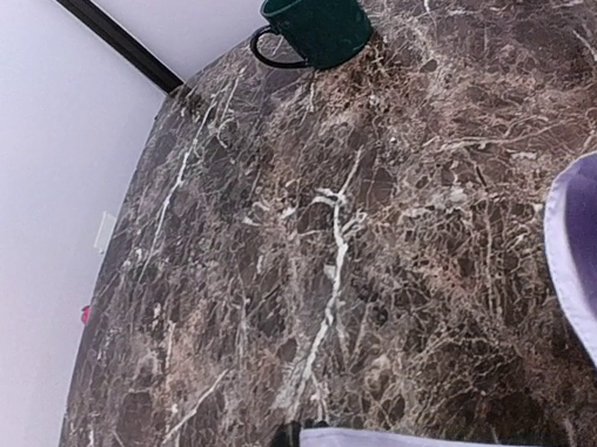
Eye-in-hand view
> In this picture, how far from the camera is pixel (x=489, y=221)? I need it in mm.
213mm
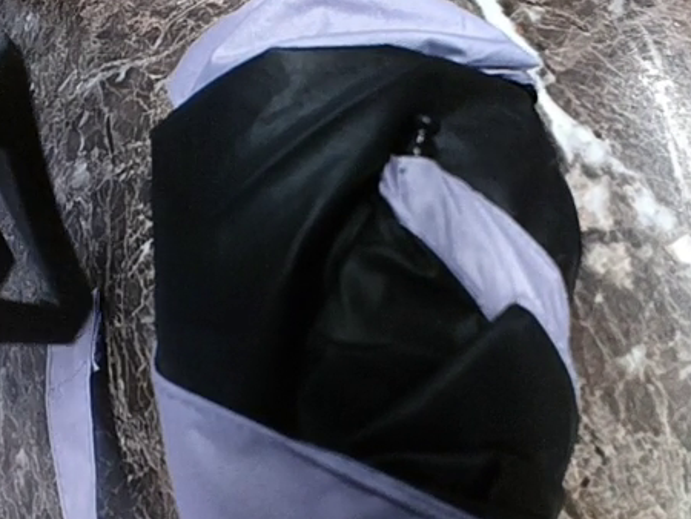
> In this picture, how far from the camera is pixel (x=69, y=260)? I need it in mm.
121mm
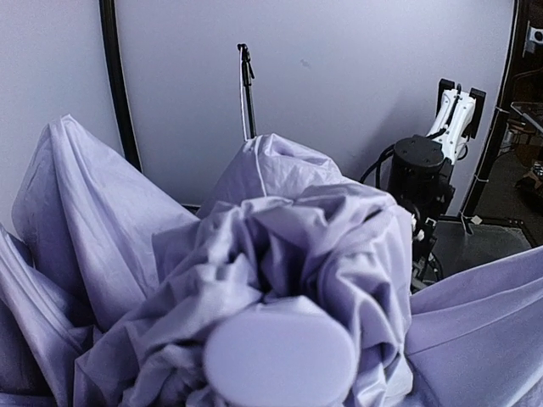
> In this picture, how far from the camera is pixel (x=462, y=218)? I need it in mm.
728mm
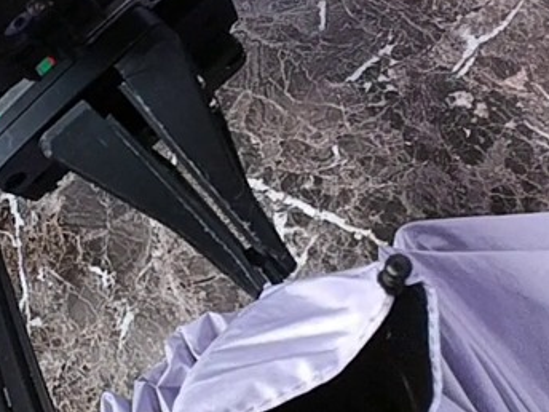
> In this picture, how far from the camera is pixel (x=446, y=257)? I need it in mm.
229mm
